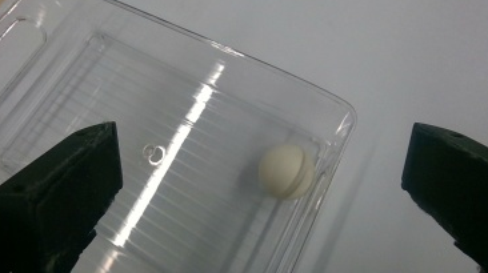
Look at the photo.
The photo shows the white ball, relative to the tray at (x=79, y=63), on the right.
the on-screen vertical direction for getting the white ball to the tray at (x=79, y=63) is up
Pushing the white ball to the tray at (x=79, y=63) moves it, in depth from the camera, farther
